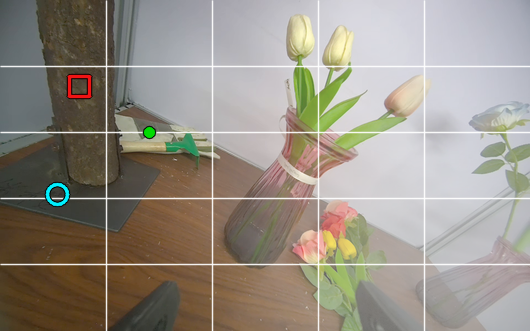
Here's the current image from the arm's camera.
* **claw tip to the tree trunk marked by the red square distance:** 26.2 centimeters
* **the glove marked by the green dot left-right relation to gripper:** Left
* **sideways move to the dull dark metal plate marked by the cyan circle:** Left by 26.1 centimeters
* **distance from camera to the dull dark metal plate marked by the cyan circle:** 23.3 centimeters
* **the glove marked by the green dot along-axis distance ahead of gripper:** 35.2 centimeters
